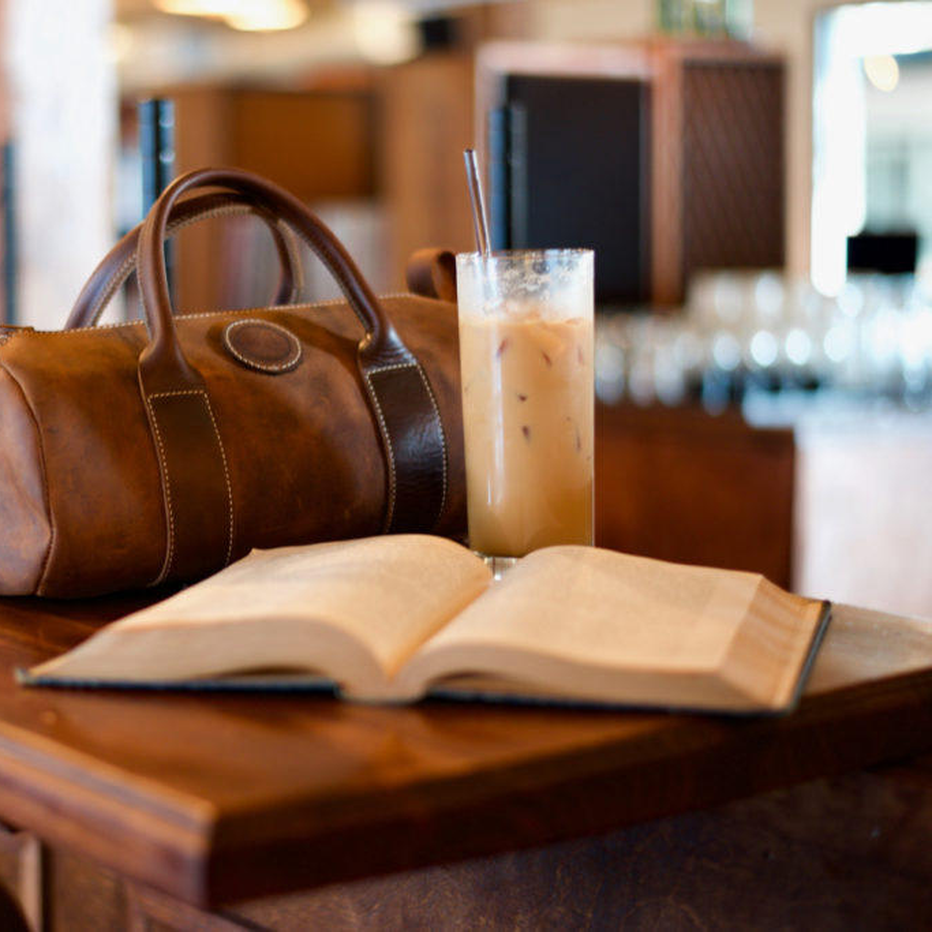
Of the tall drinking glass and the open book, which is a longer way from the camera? the tall drinking glass
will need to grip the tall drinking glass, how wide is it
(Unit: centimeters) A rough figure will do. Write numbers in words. seven centimetres
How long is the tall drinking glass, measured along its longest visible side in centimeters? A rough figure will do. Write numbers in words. fifteen centimetres
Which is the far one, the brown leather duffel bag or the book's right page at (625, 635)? the brown leather duffel bag
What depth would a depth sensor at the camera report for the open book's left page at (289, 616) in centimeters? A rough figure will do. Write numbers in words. ninety centimetres
